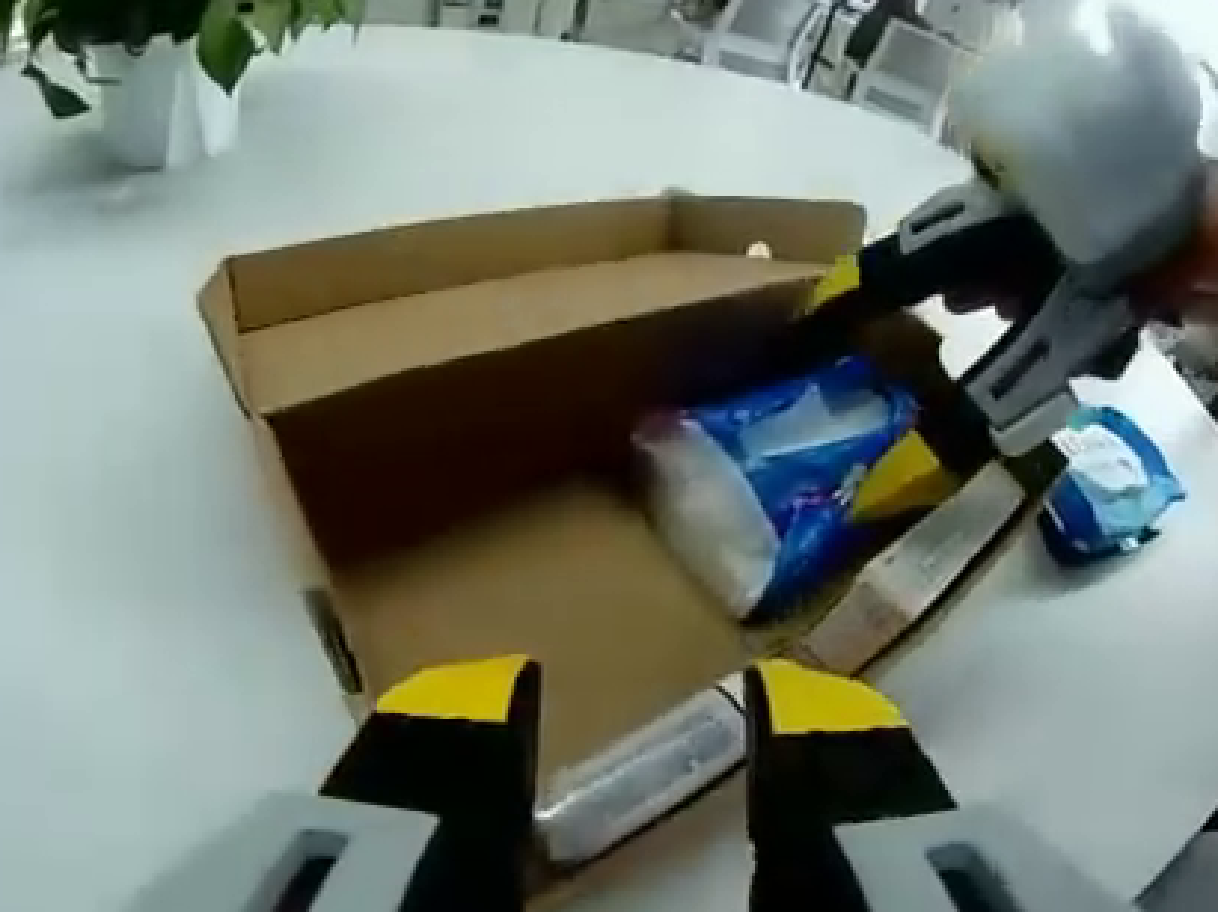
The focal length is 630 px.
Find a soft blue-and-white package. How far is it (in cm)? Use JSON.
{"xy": [756, 476], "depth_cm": 24.4}
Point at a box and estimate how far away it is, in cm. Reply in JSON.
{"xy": [447, 381], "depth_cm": 20.0}
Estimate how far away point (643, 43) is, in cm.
267.6
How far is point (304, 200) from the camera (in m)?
0.410
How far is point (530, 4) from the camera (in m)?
2.340
